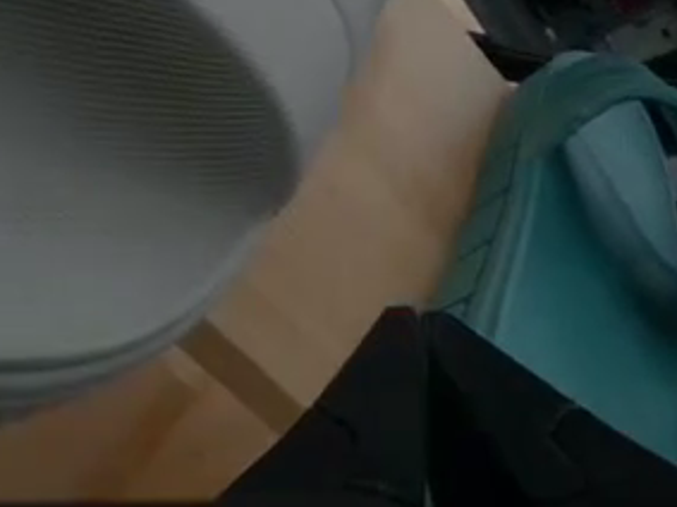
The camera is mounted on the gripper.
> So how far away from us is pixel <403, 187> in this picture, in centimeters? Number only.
22.0
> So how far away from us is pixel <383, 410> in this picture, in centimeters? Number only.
7.5
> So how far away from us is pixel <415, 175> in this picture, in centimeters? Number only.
22.7
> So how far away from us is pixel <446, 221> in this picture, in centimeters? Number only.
22.7
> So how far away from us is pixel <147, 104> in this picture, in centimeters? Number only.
10.2
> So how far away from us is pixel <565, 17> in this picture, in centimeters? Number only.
279.2
